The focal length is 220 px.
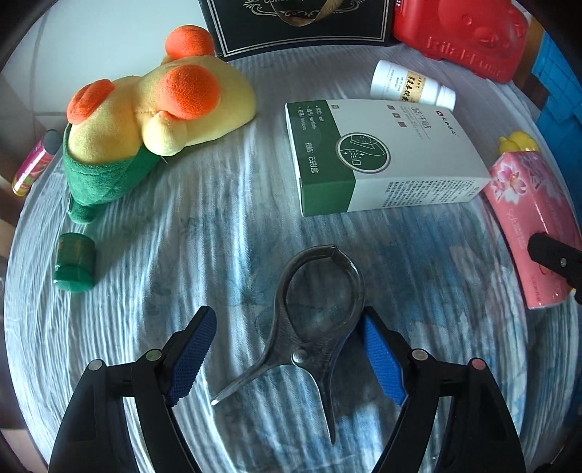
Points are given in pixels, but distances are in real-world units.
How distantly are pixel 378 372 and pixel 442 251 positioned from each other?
8.9 centimetres

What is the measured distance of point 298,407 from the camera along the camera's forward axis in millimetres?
101

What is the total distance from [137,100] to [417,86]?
214mm

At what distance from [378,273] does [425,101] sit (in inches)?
5.98

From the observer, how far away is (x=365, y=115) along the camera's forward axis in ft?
0.390

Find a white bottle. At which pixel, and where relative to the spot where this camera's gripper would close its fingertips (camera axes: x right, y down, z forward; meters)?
(407,85), offset (0.102, -0.172, 0.000)

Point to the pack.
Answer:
[527, 203]

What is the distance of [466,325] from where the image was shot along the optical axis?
0.339 ft

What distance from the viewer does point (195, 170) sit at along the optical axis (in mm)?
159

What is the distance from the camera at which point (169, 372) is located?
6.4 cm

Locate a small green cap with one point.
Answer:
(74, 267)

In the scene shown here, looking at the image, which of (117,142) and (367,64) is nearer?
(117,142)

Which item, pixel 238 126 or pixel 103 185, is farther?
pixel 238 126

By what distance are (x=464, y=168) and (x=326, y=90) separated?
0.493 ft

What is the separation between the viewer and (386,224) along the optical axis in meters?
0.130

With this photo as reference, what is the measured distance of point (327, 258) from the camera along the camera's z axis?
0.416 feet

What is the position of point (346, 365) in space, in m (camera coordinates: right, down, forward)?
(0.033, 0.064, 0.107)

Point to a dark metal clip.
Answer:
(299,354)

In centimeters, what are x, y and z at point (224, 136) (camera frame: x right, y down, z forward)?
(-5.2, -9.4, 16.8)

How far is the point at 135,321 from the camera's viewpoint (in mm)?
125

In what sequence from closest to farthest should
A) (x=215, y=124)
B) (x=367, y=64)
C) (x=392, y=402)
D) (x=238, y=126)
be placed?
(x=392, y=402)
(x=215, y=124)
(x=238, y=126)
(x=367, y=64)
